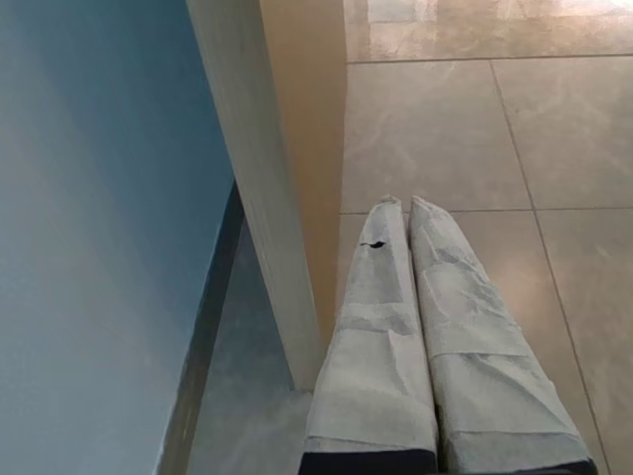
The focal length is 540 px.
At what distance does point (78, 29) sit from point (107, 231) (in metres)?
0.21

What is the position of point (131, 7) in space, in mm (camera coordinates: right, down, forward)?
(-231, -289, 700)

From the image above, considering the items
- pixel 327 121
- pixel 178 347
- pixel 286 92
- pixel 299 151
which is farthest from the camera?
pixel 327 121

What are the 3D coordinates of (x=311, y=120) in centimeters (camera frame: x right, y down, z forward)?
(-0.5, -15.0, 69.9)

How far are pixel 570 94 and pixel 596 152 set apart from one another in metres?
0.24

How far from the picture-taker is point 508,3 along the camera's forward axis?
1.73m

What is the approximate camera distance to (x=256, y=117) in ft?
1.60

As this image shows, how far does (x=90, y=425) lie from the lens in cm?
57.1

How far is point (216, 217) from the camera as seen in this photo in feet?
3.39

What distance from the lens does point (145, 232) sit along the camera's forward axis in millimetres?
716

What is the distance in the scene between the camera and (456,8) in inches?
67.96

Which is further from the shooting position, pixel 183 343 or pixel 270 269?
pixel 183 343

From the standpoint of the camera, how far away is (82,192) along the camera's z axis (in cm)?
57.5

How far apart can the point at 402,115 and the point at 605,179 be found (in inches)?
19.63

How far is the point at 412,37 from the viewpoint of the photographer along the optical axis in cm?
161.7

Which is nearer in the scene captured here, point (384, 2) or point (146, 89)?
point (146, 89)

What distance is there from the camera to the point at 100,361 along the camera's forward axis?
59.7 centimetres

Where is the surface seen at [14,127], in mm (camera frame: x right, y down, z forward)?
(-252, -92, 473)

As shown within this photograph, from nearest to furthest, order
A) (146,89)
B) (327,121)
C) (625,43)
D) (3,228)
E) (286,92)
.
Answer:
(3,228), (286,92), (146,89), (327,121), (625,43)

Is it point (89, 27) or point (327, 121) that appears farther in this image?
point (327, 121)

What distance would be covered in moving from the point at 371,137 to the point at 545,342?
0.64 metres

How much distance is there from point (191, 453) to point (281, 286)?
32.8 cm

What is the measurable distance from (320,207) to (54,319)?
1.184 feet
